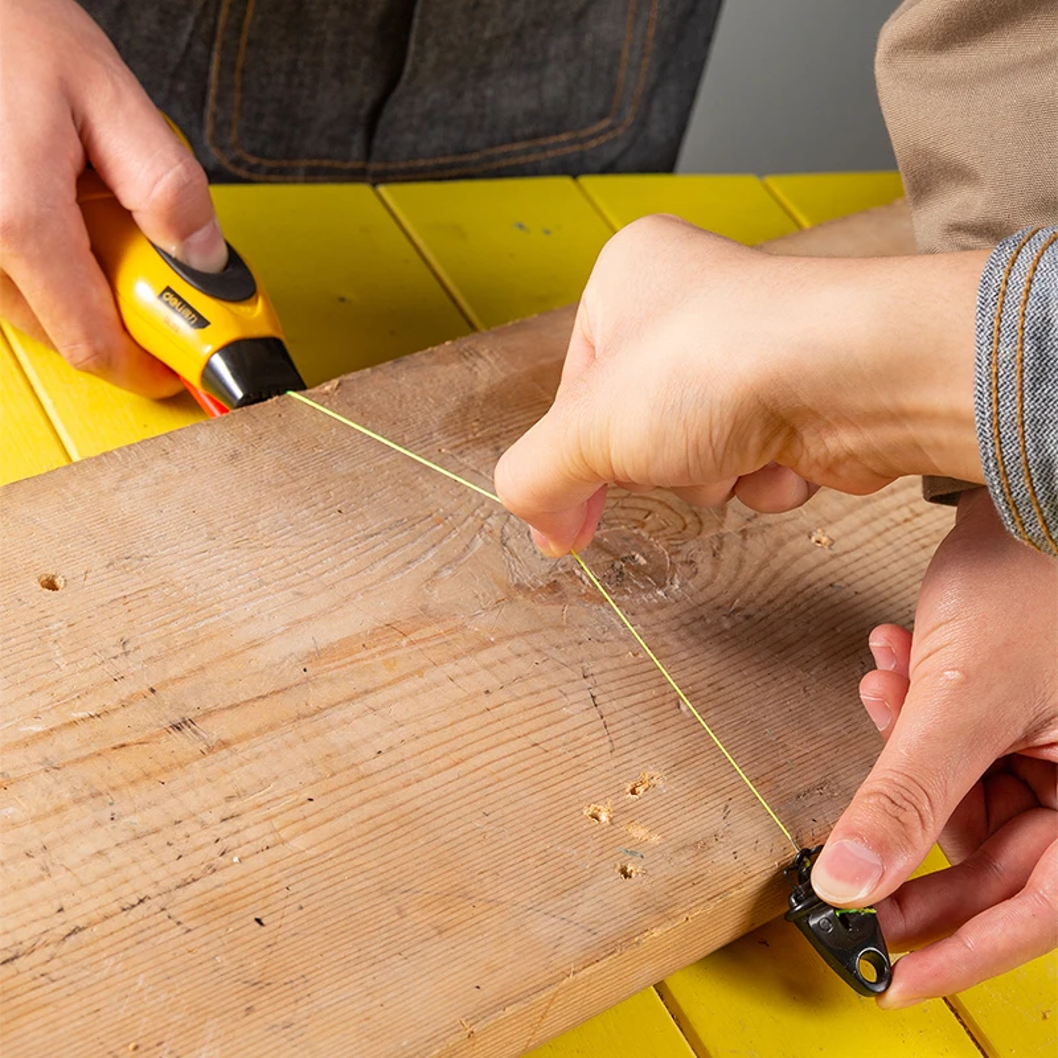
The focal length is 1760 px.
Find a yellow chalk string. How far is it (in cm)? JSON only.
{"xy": [589, 577], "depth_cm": 47.2}
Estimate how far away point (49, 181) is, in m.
0.492
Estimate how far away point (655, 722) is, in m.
0.444
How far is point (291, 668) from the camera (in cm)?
43.0
